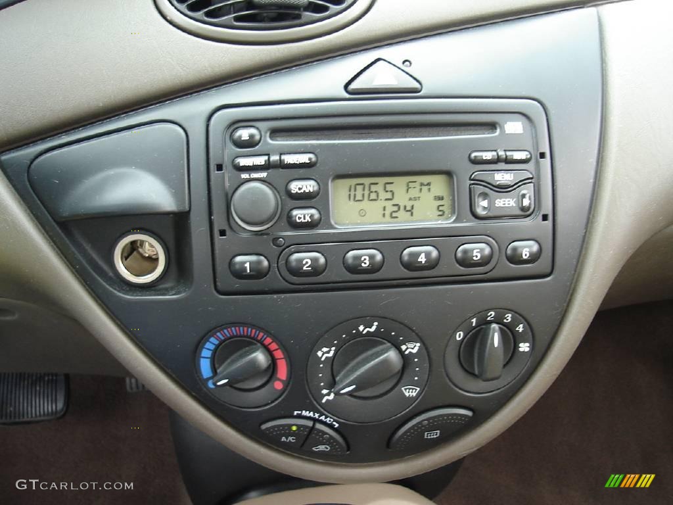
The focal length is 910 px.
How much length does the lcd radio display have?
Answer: roughly 6.7 cm
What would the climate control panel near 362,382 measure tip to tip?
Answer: roughly 18.4 cm
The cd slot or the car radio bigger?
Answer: the car radio
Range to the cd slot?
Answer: roughly 51.0 cm
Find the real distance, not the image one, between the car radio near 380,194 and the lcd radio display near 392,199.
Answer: roughly 0.8 cm
